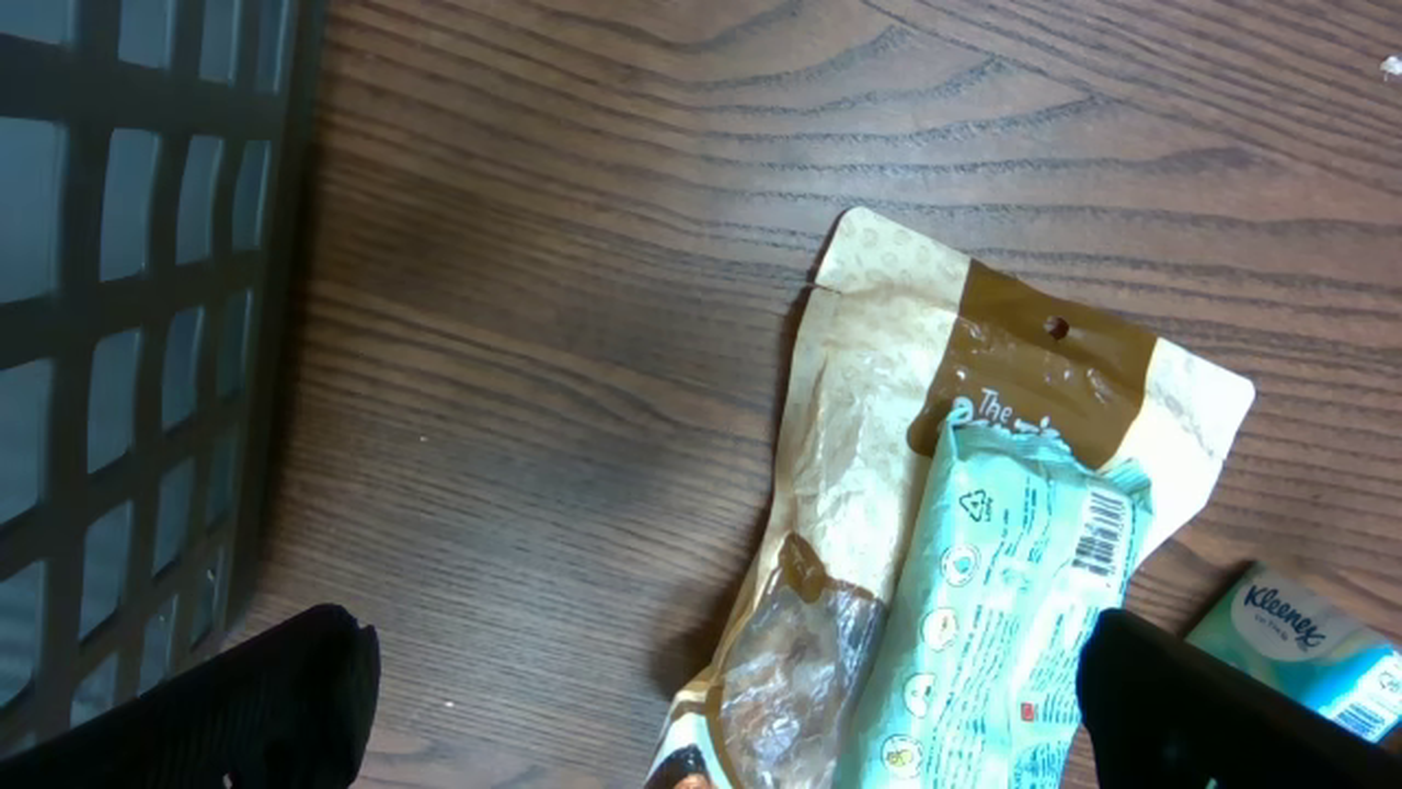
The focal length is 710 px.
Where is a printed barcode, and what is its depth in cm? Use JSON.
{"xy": [1107, 511], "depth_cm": 21.5}
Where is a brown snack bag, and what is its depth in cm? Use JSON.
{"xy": [932, 338], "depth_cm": 21.4}
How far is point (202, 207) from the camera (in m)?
0.146
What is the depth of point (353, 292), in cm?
22.4
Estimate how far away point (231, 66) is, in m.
0.143
